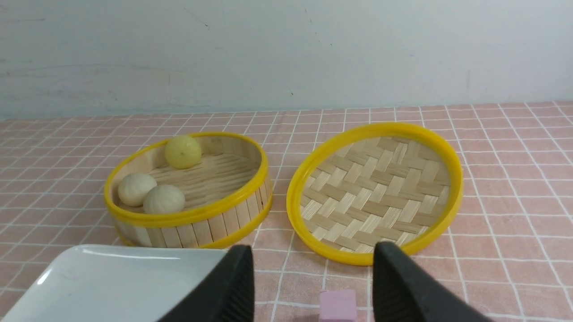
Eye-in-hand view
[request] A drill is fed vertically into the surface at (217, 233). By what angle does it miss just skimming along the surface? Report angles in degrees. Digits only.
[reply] 1
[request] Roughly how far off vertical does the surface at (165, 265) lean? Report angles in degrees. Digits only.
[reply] 69
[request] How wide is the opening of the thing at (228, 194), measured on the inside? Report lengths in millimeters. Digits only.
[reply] 211
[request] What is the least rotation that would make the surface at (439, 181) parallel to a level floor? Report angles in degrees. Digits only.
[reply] 34
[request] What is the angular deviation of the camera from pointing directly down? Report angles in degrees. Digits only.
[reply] 60
